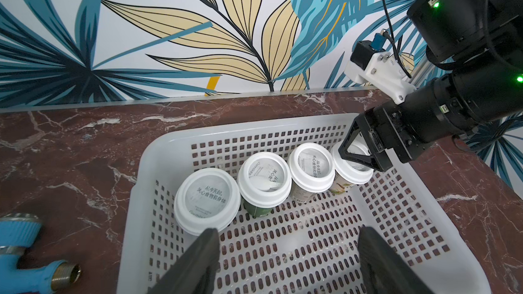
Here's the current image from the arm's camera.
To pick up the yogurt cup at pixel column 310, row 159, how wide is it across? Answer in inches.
Approximately 2.6 in.

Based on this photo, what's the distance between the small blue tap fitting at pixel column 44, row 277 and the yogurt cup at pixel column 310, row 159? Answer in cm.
About 31.3 cm apart.

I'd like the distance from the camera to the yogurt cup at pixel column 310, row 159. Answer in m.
About 0.318 m from the camera.

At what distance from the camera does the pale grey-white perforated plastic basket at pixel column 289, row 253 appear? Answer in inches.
The depth is 11.5 in.

